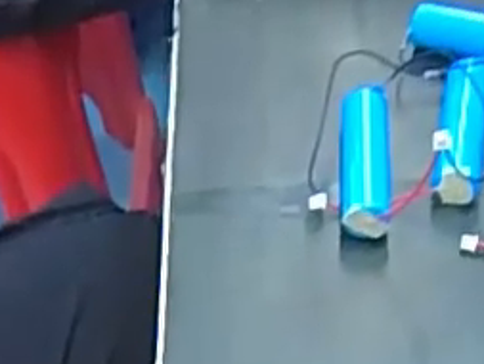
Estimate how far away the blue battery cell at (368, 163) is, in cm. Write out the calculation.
Endpoints: (363, 86), (366, 241)
Real span ≈ 4.6 cm
Apparent span = √((366 − 363)² + (241 − 86)²) = 155 px
Focal length ≈ 1100 px
Distance = focal length × real span / apparent span = 1100 × 4.6 / 155 = 32.6 cm
